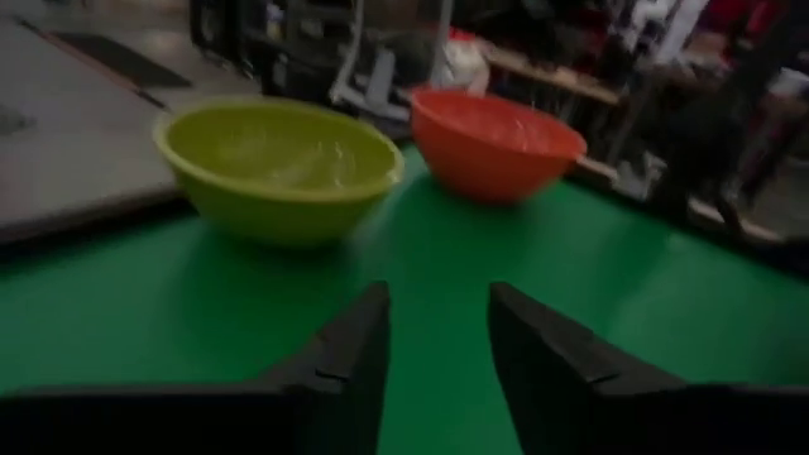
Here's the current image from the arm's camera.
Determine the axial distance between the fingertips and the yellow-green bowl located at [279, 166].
The gripper's remaining advance to be level with the yellow-green bowl located at [279, 166] is 0.293 meters.
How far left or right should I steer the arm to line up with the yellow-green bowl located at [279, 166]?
The lateral shift required before the jaws line up with the yellow-green bowl located at [279, 166] is 0.133 meters left.
